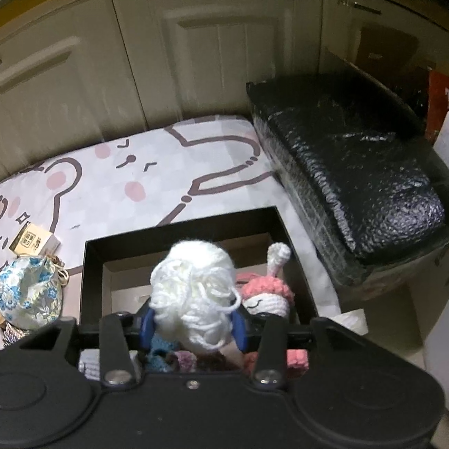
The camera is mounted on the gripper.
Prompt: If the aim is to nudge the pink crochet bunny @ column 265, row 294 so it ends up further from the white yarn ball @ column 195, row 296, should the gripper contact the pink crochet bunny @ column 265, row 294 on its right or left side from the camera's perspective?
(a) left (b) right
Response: (a) left

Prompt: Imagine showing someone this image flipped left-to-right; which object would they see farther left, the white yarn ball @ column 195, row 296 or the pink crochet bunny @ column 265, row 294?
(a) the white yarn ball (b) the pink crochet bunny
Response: (b) the pink crochet bunny

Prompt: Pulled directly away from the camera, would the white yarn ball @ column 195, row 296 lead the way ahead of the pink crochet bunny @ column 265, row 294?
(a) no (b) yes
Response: (a) no

